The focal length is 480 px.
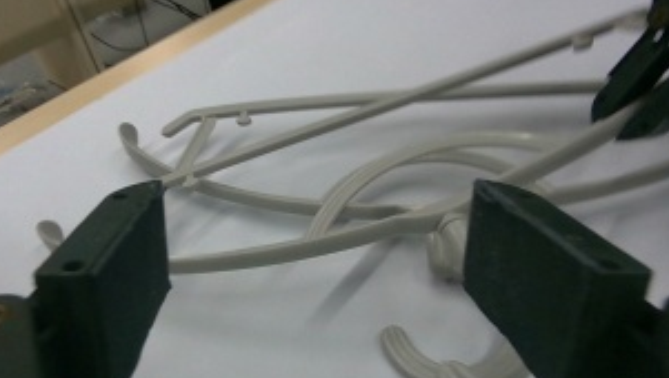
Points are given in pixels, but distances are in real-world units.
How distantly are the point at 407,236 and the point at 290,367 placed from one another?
0.093 m

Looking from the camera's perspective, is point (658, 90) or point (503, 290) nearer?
point (503, 290)

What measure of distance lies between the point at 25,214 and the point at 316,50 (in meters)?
0.274

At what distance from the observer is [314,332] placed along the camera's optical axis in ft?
0.734

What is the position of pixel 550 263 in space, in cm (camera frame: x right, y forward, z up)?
(3.4, 8.0, -1.2)

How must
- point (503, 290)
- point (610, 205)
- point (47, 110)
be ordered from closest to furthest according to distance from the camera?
1. point (503, 290)
2. point (610, 205)
3. point (47, 110)

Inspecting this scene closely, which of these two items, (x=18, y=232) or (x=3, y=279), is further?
(x=18, y=232)

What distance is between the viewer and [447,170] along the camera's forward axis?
298 millimetres

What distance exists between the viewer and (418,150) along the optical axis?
0.282 meters

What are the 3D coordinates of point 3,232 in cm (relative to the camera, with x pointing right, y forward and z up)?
(-21.7, 29.4, -2.9)

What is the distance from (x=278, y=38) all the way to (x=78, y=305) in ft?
1.420

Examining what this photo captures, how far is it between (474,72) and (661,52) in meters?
0.123

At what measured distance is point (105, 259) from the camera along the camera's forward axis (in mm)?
68

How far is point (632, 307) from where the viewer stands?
0.239ft

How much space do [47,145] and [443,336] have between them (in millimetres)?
333

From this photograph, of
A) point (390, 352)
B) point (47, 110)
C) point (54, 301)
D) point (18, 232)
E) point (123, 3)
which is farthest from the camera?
point (123, 3)

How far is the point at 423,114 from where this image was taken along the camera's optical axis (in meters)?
0.344

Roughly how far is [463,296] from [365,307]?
4.5 centimetres

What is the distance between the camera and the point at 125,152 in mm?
349

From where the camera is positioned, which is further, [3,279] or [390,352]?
[3,279]

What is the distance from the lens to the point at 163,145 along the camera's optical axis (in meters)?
0.350

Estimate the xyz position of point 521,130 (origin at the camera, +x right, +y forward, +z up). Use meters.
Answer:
(0.117, 0.320, 0.038)

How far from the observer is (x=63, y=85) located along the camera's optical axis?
1.826 meters
